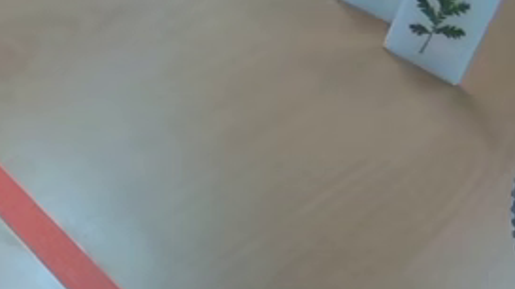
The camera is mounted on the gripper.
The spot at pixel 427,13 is 1.4 inches above the table.
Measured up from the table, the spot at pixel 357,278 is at 0.0 inches.
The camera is 11.4 inches above the table.
